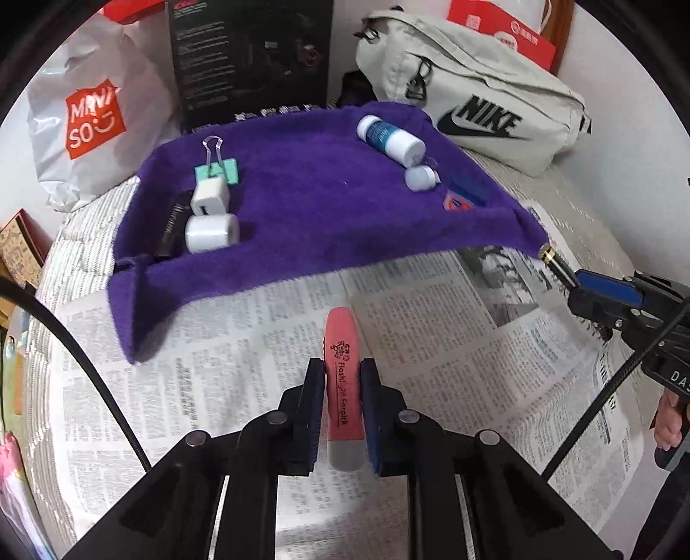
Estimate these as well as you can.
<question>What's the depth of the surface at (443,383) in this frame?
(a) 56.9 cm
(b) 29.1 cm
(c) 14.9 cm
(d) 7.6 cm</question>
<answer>c</answer>
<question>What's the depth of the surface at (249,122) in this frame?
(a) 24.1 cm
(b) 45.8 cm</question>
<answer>a</answer>
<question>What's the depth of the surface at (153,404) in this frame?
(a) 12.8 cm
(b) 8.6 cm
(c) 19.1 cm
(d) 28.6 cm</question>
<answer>a</answer>
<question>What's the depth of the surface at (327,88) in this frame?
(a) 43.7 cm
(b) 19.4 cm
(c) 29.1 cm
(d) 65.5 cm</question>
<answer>c</answer>
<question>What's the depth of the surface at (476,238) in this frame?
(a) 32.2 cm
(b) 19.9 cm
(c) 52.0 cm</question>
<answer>b</answer>
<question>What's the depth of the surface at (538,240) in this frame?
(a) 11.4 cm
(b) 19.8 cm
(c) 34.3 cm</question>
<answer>b</answer>
